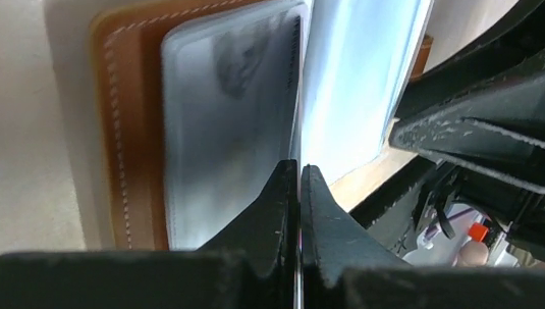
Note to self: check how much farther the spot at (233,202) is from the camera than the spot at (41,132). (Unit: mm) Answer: The gap is 54 mm.
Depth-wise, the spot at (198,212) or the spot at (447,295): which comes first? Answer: Going with the spot at (447,295).
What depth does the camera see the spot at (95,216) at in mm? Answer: Its depth is about 126 mm.
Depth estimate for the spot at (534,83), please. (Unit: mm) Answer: Looks like 181 mm.
